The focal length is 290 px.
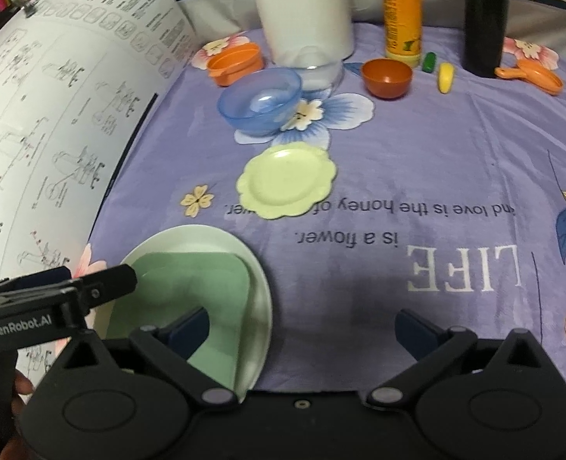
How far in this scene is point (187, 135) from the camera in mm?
375

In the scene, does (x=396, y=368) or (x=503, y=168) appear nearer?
(x=396, y=368)

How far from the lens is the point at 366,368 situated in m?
0.180

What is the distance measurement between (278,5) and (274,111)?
0.194m

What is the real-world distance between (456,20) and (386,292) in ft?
1.643

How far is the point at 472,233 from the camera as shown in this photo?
0.207 m

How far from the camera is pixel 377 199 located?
24.7cm

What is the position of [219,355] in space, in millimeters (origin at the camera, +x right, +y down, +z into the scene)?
(-49, 94, 200)

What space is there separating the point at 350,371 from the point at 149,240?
220mm

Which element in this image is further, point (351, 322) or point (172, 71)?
point (172, 71)

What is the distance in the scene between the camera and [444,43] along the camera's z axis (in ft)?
1.232

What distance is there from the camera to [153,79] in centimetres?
44.2

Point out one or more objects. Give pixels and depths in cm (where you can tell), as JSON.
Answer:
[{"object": "square plate", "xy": [197, 288], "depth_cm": 23.3}, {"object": "orange scoop", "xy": [535, 76]}, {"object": "blue bowl", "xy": [261, 99], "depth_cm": 37.7}, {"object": "small yellow scalloped plate", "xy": [287, 183], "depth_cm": 27.7}, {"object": "small orange bowl", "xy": [386, 78]}]

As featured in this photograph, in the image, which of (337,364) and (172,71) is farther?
(172,71)

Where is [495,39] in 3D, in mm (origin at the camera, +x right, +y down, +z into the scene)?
(292, -277, 255)

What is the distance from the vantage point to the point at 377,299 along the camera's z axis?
0.204 metres

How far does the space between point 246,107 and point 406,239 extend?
0.277 m

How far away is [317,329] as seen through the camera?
203 mm
